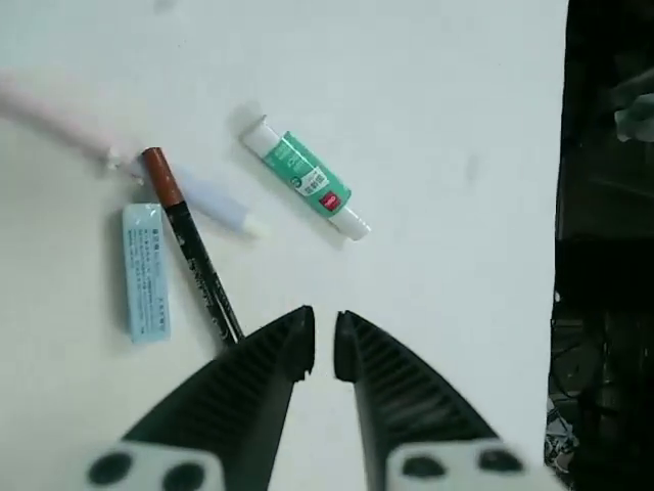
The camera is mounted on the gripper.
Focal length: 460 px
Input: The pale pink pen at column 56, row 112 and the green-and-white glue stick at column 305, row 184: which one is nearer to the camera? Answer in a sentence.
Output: Between the pale pink pen at column 56, row 112 and the green-and-white glue stick at column 305, row 184, the lens is nearest to the pale pink pen.
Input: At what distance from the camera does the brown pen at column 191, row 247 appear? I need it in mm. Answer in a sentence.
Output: The brown pen at column 191, row 247 lies at roughly 222 mm from the camera.
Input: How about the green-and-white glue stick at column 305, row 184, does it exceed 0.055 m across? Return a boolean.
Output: false
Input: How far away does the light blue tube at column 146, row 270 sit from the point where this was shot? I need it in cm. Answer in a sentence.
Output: The light blue tube at column 146, row 270 appears at a camera distance of 21.5 cm.
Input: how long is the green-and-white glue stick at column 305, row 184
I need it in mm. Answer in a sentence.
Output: Tip to tip, the green-and-white glue stick at column 305, row 184 measures about 92 mm.
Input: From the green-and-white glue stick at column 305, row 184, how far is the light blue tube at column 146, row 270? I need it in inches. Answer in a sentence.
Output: The estimated distance from the light blue tube at column 146, row 270 to the green-and-white glue stick at column 305, row 184 is 3.7 in.
